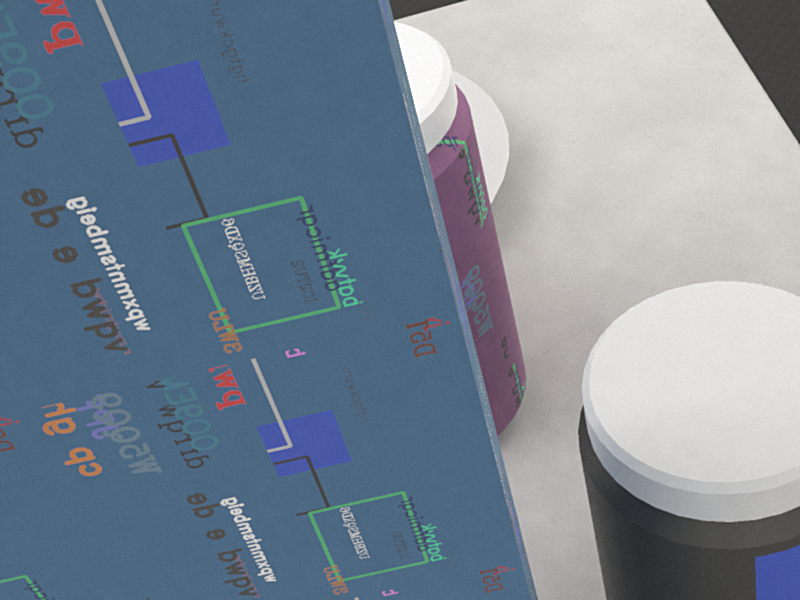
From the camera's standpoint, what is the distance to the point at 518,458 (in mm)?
464

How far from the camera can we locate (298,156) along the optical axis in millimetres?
183

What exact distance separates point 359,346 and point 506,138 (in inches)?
14.17

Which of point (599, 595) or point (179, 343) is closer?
point (179, 343)

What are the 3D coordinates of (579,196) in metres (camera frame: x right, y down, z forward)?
(0.076, -0.044, 0.553)

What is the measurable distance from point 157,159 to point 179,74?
0.014 metres

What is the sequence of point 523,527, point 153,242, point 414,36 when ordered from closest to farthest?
point 153,242
point 414,36
point 523,527

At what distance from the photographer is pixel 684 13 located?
24.76 inches

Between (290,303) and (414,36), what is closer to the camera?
(290,303)

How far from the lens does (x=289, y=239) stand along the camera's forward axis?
0.635ft

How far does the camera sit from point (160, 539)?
240mm

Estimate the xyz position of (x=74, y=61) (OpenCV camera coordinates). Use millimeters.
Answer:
(-42, -31, 168)

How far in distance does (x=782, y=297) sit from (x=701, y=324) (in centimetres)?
2.2

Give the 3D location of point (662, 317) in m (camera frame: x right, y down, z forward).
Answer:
(0.068, 0.005, 0.338)

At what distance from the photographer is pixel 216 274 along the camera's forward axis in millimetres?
197

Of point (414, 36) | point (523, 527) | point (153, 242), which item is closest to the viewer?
point (153, 242)

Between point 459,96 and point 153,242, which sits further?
point 459,96

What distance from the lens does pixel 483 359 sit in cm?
43.8

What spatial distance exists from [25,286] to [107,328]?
15 millimetres

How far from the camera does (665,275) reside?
1.676 feet

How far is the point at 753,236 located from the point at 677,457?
230 mm

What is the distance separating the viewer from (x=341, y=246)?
196 millimetres

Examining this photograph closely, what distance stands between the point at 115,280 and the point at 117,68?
0.123 feet
